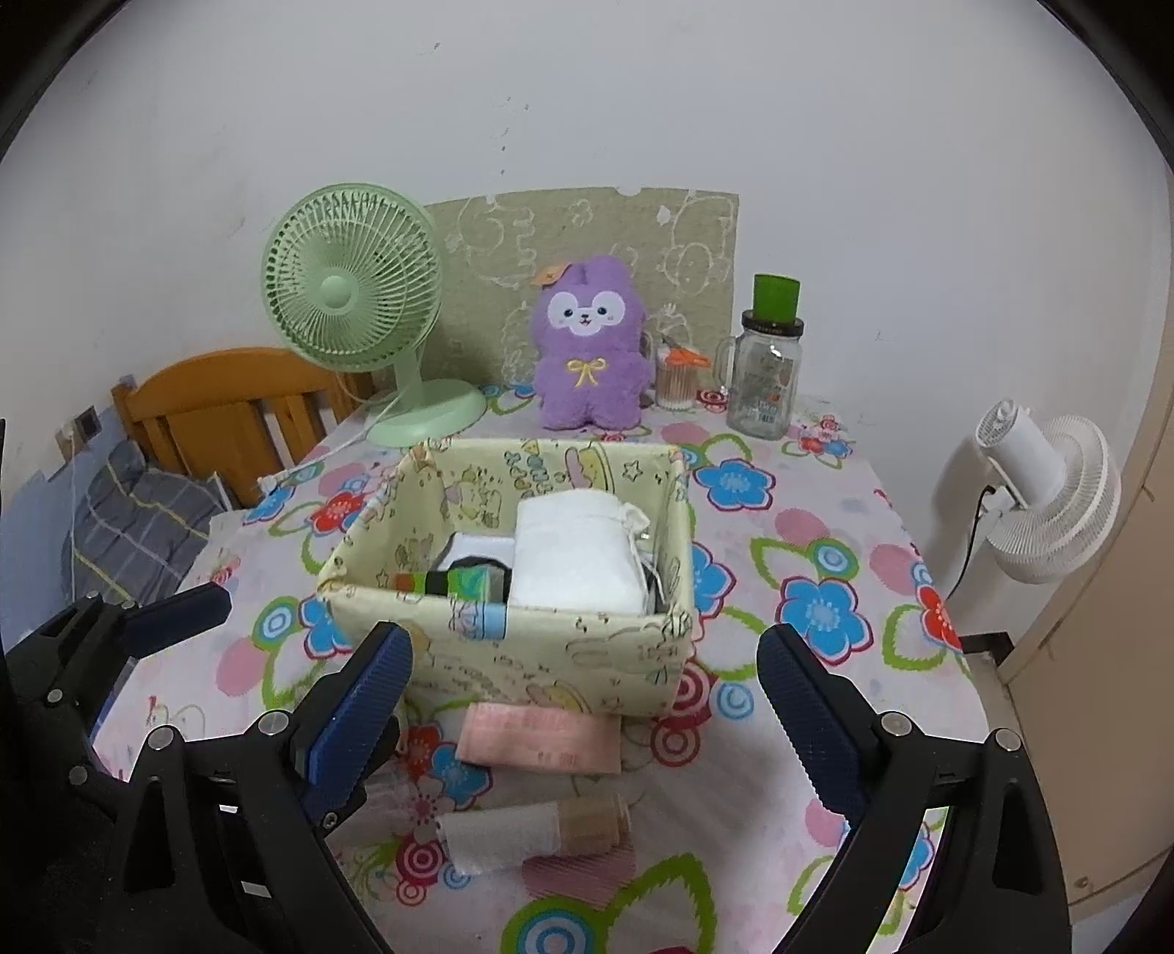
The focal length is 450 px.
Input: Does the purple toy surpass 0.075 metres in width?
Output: yep
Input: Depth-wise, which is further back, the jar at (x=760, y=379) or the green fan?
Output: the jar
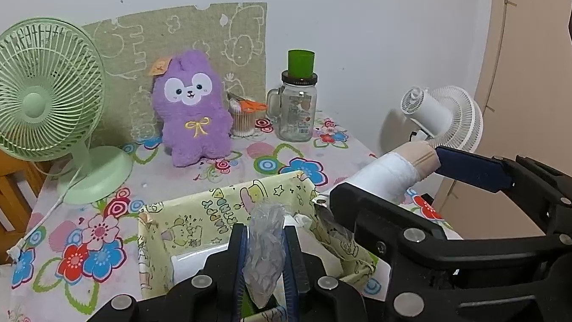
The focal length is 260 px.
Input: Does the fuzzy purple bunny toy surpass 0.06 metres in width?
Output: yep
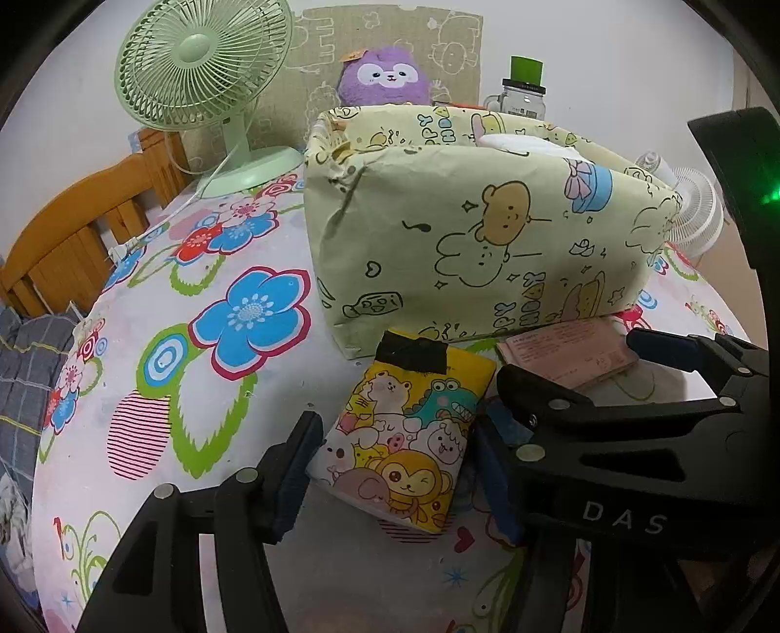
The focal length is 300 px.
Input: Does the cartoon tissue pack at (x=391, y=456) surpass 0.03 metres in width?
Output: yep
